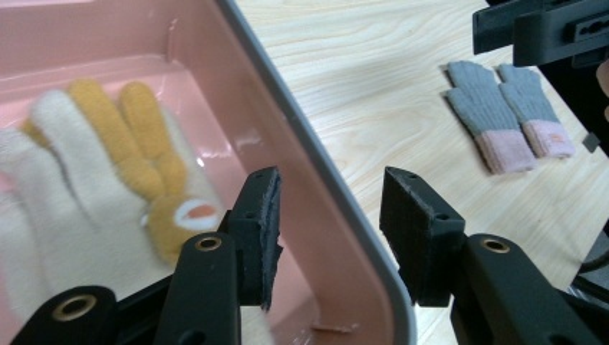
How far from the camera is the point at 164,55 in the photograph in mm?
243

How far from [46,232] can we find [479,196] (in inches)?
14.36

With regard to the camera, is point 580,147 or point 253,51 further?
point 580,147

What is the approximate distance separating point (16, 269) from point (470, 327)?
18.9 cm

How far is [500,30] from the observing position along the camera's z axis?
180 mm

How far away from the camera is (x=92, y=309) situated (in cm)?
5.3

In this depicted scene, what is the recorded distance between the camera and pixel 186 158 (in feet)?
0.66

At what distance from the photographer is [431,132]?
0.34 metres

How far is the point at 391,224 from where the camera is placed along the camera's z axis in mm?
95

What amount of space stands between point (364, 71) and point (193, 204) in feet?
0.82

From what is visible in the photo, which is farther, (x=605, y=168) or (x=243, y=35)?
(x=605, y=168)

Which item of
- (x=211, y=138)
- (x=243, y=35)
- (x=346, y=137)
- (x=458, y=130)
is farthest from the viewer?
(x=458, y=130)

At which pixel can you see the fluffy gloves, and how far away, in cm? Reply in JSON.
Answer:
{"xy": [108, 166], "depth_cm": 17.1}

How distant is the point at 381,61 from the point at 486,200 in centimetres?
19.4

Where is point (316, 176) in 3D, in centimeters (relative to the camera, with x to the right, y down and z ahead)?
(0.7, 0.2, 17.0)

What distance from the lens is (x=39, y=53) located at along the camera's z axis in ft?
0.65

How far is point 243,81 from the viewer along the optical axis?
19.4 cm

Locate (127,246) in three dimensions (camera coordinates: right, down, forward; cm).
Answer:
(-8.7, 3.6, 15.2)

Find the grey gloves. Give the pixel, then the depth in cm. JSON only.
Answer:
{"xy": [503, 114], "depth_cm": 39.4}
